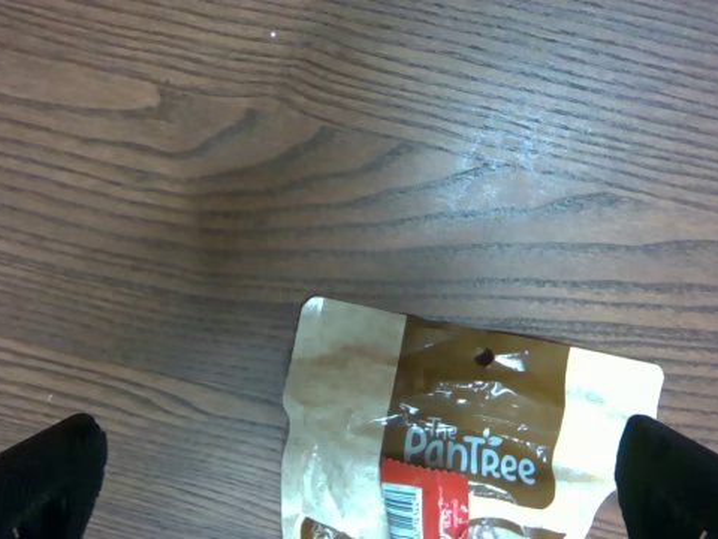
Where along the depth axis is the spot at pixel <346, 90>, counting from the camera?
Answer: The depth is 187 millimeters.
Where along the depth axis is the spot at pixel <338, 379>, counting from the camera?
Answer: The depth is 198 millimeters.
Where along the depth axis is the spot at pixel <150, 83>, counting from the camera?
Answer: The depth is 189 millimeters.
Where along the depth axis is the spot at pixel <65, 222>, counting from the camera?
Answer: The depth is 202 millimeters.
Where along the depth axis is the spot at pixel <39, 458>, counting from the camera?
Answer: The depth is 75 millimeters.
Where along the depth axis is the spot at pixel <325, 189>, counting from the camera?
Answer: The depth is 195 millimeters.
